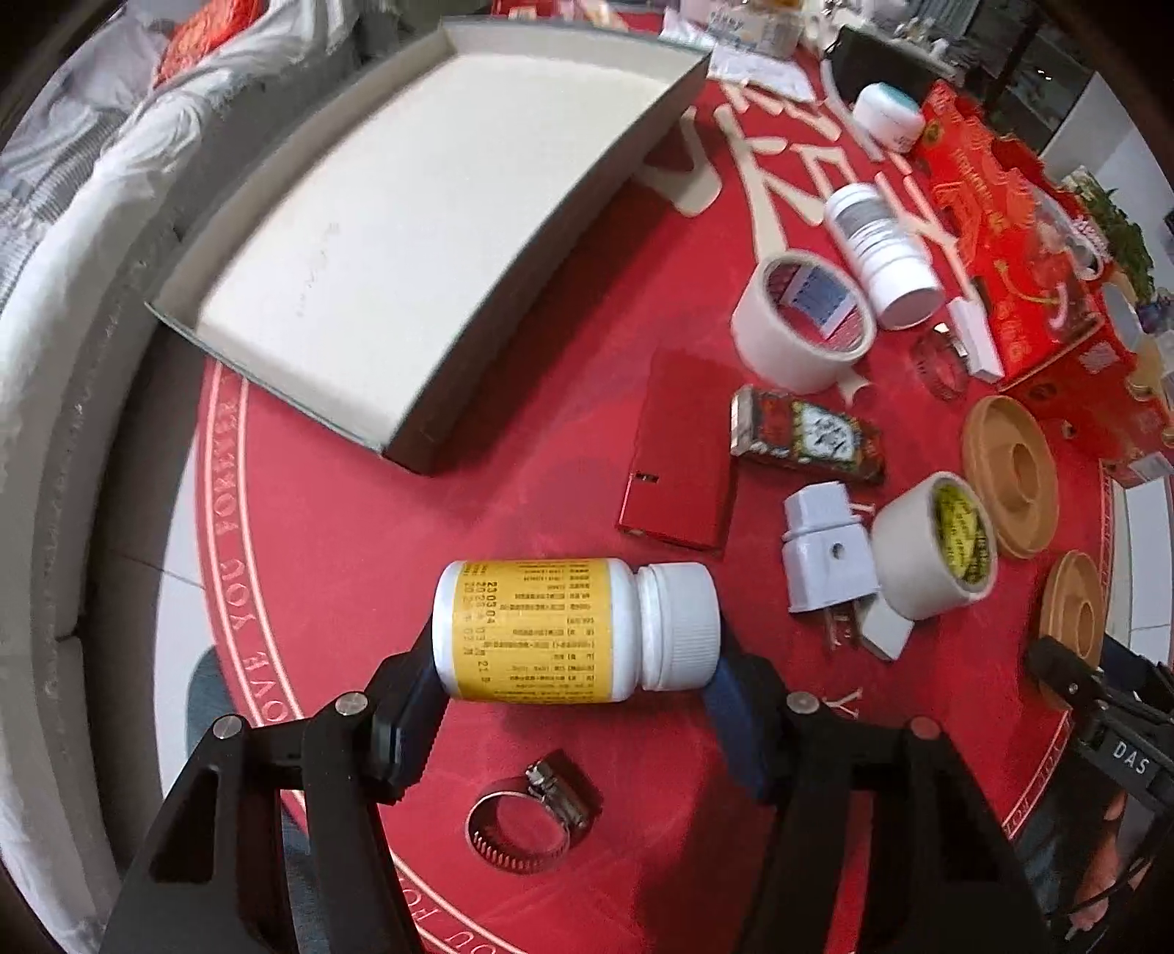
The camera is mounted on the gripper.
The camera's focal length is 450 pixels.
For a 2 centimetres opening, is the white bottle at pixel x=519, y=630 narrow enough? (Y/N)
N

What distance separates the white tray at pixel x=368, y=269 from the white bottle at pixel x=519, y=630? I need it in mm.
about 166 millimetres

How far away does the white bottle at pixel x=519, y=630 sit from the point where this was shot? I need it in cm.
about 8.6 centimetres

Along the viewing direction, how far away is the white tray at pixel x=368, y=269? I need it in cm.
about 16.1 centimetres

